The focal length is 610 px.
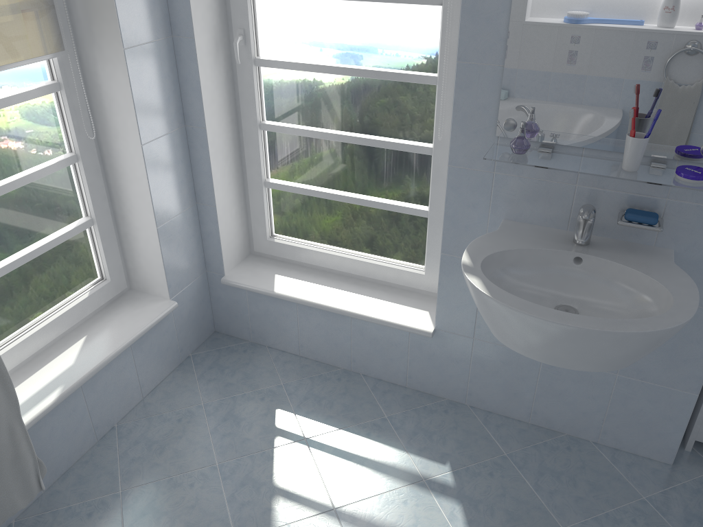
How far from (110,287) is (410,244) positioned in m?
1.22

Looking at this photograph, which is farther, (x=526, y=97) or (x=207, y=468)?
(x=207, y=468)

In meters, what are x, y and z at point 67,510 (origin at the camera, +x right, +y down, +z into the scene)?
(-0.95, 0.83, 2.04)

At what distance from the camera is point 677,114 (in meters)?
1.66

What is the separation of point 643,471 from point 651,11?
1.54 meters

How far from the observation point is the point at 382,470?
2.18m

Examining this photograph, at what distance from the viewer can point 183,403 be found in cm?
247

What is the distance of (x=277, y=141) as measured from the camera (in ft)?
8.18

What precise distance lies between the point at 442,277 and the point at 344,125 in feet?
2.27

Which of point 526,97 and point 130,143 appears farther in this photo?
point 130,143

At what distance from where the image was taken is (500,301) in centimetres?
160

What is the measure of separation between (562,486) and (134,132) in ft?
6.41

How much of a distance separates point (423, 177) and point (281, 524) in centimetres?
132

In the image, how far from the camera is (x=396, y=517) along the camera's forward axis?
2.01 m

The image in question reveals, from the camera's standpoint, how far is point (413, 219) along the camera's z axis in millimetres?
2401

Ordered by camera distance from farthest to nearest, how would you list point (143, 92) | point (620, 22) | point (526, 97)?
point (143, 92)
point (526, 97)
point (620, 22)

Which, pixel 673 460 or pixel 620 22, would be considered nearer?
pixel 620 22

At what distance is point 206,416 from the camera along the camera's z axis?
2.41m

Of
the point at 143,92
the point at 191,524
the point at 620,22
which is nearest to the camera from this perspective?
the point at 620,22

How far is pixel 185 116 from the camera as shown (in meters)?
2.37

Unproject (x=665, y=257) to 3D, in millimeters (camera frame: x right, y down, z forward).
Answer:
(924, -17, 1792)

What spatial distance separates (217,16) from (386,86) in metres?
0.69

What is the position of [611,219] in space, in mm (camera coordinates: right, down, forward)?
(798, -134, 1869)
